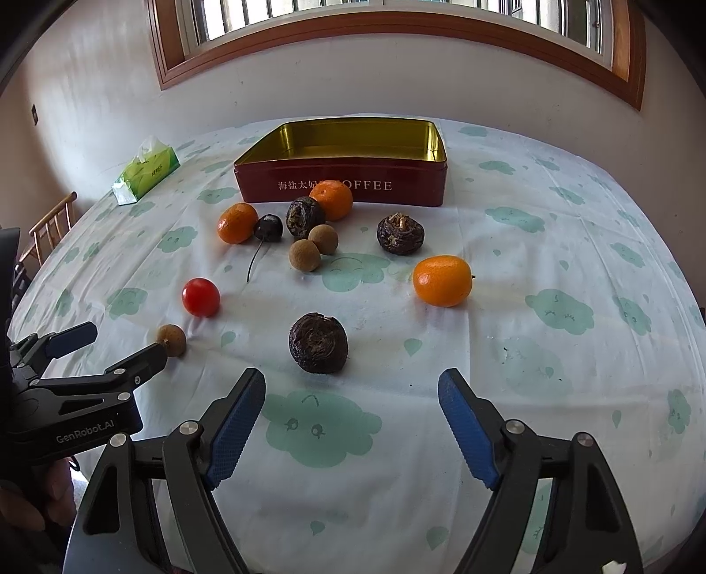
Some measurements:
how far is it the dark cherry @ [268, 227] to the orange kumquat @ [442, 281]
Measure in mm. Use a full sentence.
The straight-line distance between the dark cherry @ [268, 227] and the orange kumquat @ [442, 281] is 155 mm.
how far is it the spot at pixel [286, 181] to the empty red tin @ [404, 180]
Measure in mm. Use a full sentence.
The straight-line distance between the spot at pixel [286, 181] and the empty red tin @ [404, 180] is 124 mm.
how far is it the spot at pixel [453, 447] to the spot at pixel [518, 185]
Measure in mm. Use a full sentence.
The straight-line distance between the spot at pixel [453, 447] and the spot at pixel [518, 185] is 338 mm.
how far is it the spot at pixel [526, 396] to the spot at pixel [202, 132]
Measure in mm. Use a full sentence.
The straight-line distance between the spot at pixel [526, 396] and the spot at pixel [202, 132] is 1092 mm.
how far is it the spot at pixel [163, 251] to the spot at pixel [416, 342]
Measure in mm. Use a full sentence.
The straight-line distance between the spot at pixel [163, 251] and the spot at pixel [416, 342] is 287 mm.
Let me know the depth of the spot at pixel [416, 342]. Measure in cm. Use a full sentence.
Looking through the camera, the spot at pixel [416, 342] is about 16.8 cm away.
